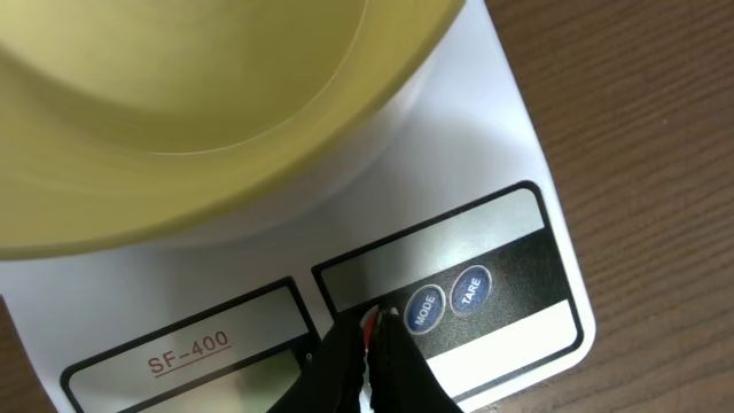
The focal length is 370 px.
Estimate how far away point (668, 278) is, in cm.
13.0
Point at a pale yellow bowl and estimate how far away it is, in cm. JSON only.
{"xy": [177, 99], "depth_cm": 9.9}
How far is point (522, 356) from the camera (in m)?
0.111
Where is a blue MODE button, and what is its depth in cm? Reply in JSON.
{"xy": [427, 303], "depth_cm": 10.6}
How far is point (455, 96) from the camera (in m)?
0.101
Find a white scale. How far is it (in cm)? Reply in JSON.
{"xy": [164, 320], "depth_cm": 9.9}
